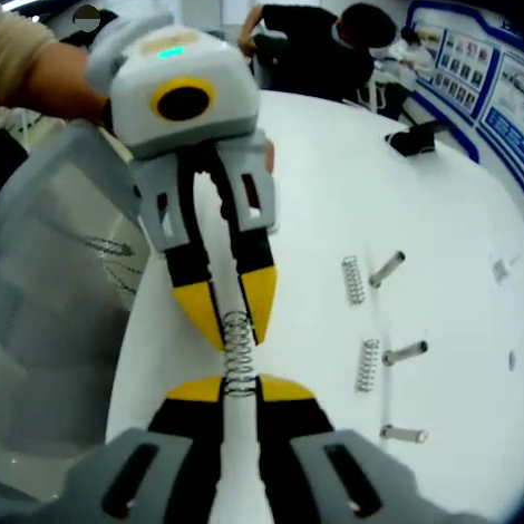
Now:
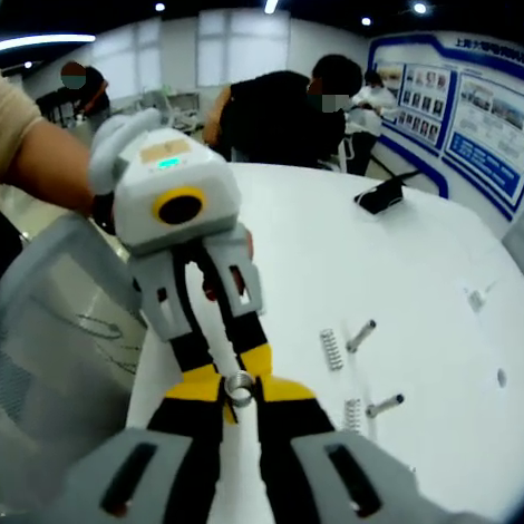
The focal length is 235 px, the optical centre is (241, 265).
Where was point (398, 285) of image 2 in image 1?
[426, 229]
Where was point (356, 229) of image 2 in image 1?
[385, 165]
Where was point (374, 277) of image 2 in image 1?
[401, 214]
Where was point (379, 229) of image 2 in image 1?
[409, 171]
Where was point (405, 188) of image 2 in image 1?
[437, 141]
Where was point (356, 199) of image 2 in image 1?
[386, 137]
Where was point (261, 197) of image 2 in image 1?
[286, 122]
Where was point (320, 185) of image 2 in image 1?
[348, 120]
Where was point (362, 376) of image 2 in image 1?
[384, 315]
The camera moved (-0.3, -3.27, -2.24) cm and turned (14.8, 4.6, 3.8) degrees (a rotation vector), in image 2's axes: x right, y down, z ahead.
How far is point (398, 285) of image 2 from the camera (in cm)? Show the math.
Match in image 1: (426, 229)
Lens distortion: too large to triangulate
Depth ~ 33.1 cm
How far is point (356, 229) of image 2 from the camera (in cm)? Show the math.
Match in image 1: (385, 165)
Lens distortion: too large to triangulate
Depth ~ 43.9 cm
